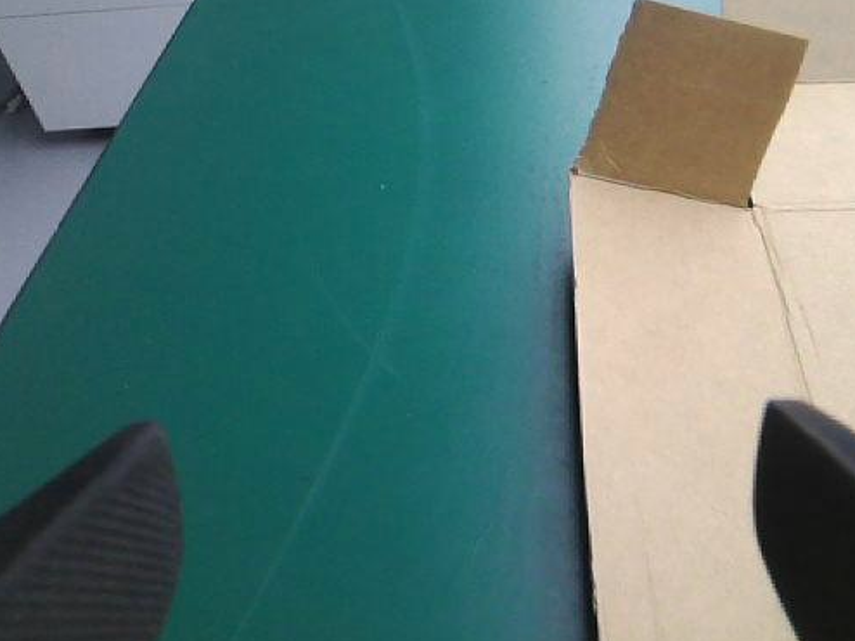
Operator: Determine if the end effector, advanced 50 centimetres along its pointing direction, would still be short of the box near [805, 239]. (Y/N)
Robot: N
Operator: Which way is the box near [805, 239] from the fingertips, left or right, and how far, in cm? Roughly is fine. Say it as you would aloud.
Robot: right: seventeen centimetres
